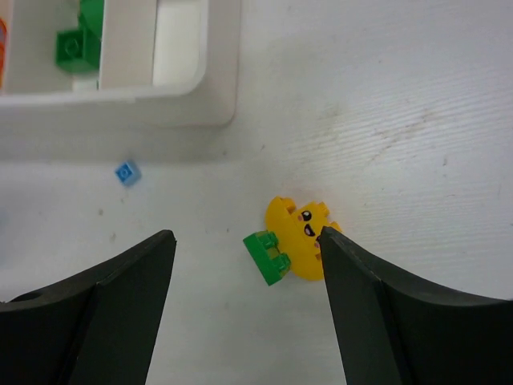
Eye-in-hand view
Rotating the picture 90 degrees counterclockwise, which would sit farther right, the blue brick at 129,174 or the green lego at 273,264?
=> The green lego
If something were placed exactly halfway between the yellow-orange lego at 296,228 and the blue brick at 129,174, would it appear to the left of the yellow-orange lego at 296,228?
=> Yes
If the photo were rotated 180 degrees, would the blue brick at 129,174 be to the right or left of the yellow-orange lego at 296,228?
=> Right
